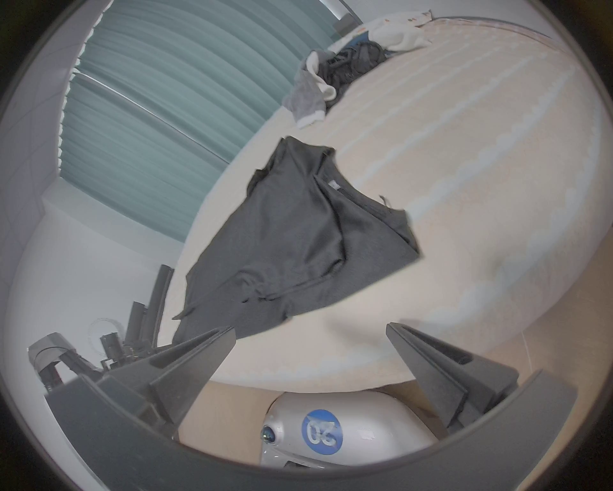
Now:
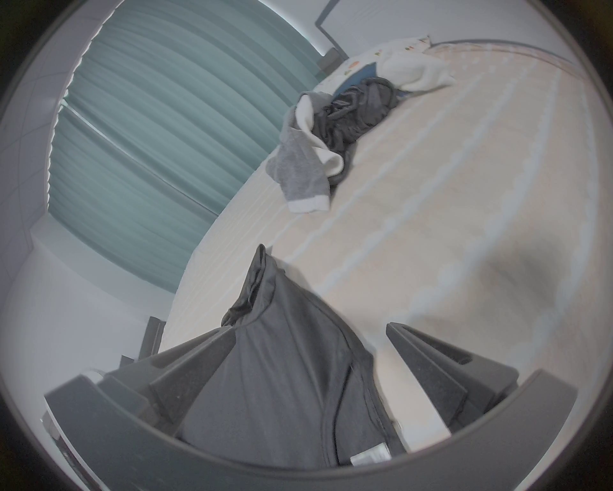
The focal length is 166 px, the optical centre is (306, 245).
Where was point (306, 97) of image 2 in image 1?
[315, 52]
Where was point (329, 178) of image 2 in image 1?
[325, 102]
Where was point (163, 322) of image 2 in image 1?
[172, 270]
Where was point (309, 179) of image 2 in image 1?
[312, 102]
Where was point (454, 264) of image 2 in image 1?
[382, 118]
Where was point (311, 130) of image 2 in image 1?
[316, 73]
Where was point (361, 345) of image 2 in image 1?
[331, 158]
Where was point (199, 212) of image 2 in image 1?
[212, 161]
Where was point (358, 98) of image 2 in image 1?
[352, 54]
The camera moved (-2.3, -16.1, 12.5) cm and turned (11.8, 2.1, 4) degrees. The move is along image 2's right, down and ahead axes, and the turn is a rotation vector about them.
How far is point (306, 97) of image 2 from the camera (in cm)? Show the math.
Match in image 1: (315, 52)
Lens distortion: too large to triangulate
Depth by eye ~ 24.7 cm
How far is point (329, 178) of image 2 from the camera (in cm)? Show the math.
Match in image 1: (325, 102)
Lens distortion: too large to triangulate
Depth by eye ~ 25.4 cm
